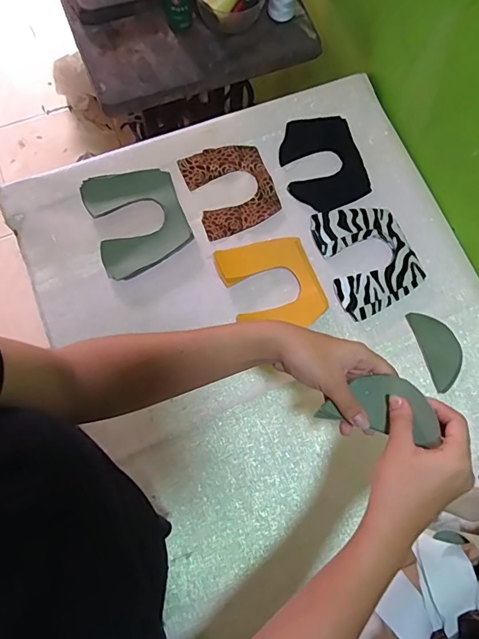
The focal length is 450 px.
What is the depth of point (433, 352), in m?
0.627
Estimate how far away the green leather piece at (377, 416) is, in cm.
41.8
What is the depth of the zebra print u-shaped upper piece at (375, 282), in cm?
65.5
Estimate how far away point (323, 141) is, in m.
0.691
